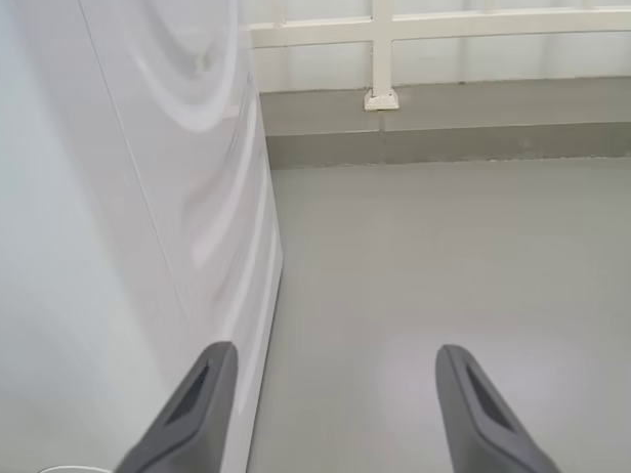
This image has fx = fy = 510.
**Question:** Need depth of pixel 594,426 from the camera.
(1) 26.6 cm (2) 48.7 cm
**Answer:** 2

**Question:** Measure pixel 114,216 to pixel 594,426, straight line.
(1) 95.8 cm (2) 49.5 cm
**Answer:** 2

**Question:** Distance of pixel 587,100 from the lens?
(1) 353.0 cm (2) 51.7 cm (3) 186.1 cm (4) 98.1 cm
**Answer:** 4

